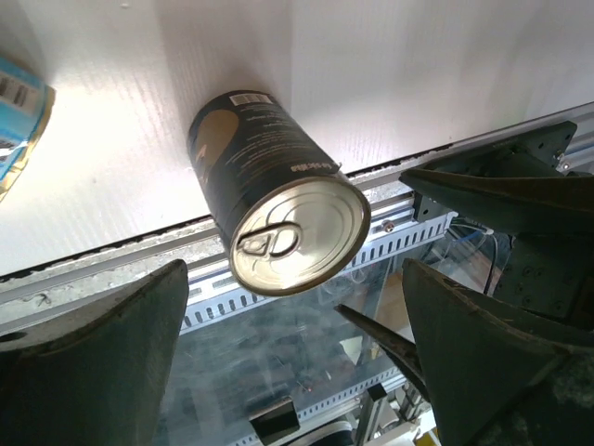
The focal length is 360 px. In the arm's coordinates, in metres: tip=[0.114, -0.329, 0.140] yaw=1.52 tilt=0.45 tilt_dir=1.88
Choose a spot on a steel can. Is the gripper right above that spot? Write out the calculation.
Steel can: pixel (291, 218)
Going straight down, the gripper lands at: (273, 232)
Offset right in the picture ≈ 0.010 m
Offset up in the picture ≈ 0.005 m
Picture right, in the arm's axes = (cos(yaw), sin(yaw)) = (cos(1.52), sin(1.52)) = (0.051, 0.999)
Picture up, in the arm's axes = (-sin(yaw), cos(yaw)) = (-0.999, 0.051)
Move = offset right × picture right + offset up × picture up = 0.010 × (0.051, 0.999) + 0.005 × (-0.999, 0.051) = (-0.004, 0.010) m
Goal = tip + move = (0.114, -0.329) + (-0.004, 0.010) = (0.110, -0.319) m
Length of the move = √((-0.004)² + 0.010²) = 0.011 m
Lined up (within 0.02 m)? 0.011 < 0.02, so yes
